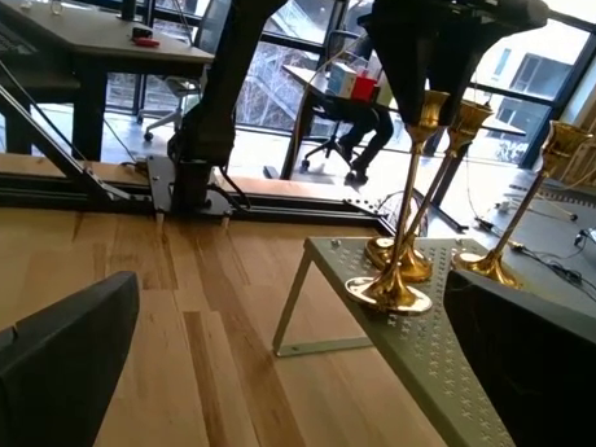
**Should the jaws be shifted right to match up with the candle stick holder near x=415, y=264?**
Yes.

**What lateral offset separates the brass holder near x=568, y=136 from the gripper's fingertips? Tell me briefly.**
For the brass holder near x=568, y=136: 24.9 centimeters right.

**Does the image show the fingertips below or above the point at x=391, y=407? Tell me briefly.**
The fingertips appear above the point at x=391, y=407 in the image.

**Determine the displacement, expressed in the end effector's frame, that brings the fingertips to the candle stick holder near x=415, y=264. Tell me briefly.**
Shift 13.7 centimeters right, 13.2 centimeters down and 26.3 centimeters forward.

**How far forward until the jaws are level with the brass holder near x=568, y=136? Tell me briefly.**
25.7 centimeters ahead.

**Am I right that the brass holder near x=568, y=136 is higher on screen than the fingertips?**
Yes.

